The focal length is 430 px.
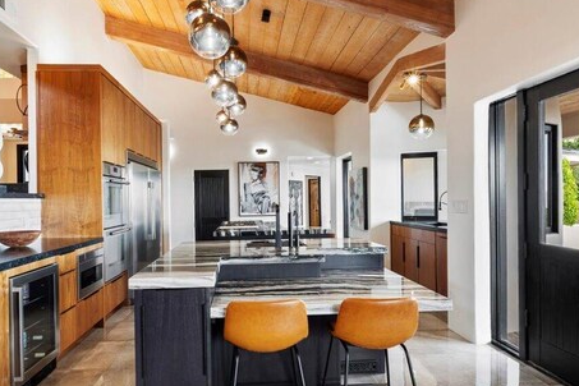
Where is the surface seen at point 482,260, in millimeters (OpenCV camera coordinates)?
(1649, 577, 3772)

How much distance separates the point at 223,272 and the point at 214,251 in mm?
274

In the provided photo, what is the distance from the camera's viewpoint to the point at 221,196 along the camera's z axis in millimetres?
8724

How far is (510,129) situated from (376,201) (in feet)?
9.33

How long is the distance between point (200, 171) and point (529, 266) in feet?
21.6

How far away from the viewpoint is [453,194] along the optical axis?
416cm

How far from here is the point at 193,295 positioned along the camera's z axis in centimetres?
193

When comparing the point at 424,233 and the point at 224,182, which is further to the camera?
the point at 224,182

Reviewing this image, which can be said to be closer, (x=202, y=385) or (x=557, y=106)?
(x=202, y=385)

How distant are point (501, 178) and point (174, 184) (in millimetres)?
6394

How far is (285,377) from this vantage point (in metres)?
2.48

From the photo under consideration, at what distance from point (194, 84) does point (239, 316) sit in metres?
7.50

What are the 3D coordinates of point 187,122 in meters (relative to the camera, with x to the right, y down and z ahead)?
(-2.10, -1.45, 8.66)

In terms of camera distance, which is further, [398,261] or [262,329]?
[398,261]

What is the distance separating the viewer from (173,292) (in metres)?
1.92

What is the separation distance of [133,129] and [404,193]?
13.5ft

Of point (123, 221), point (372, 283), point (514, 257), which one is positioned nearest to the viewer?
point (372, 283)

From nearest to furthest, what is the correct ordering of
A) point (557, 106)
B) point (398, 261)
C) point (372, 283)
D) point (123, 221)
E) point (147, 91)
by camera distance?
point (372, 283), point (557, 106), point (123, 221), point (398, 261), point (147, 91)

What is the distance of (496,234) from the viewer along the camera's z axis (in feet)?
12.5

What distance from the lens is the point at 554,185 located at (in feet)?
10.4

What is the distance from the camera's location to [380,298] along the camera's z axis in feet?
6.86

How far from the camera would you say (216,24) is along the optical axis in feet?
7.75

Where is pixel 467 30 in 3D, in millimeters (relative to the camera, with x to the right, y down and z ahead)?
(1539, -1417, 3820)
